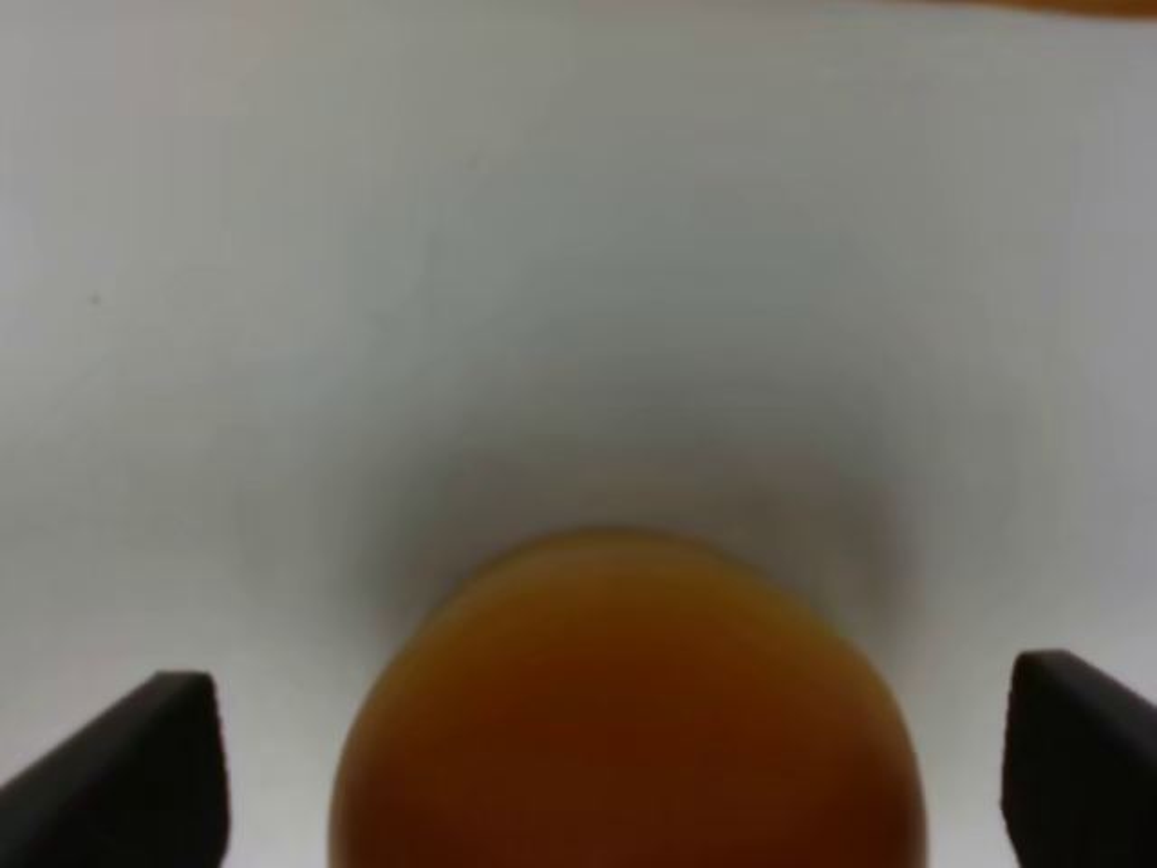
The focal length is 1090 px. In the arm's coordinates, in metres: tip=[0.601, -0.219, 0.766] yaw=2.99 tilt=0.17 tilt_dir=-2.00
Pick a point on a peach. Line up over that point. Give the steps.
Peach: at (631, 711)
Spot straight below the gripper: (618, 721)
Error right in the image ~ 0.000 m
Error up in the image ~ 0.007 m
Image right, in the arm's axes = (cos(yaw), sin(yaw)) = (cos(2.99), sin(2.99)) = (-0.989, 0.151)
Image up, in the arm's axes = (-sin(yaw), cos(yaw)) = (-0.151, -0.989)
Move = error right * image right + error up * image up = 0.000 * (-0.989, 0.151) + 0.007 * (-0.151, -0.989) = (-0.001, -0.007) m
Target = tip + move = (0.601, -0.219) + (-0.001, -0.007) = (0.600, -0.226) m
Length of the move = sqrt((-0.001)**2 + (-0.007)**2) = 0.007 m
Lined up before moving (within 0.02 m)? 0.007 < 0.02, so yes
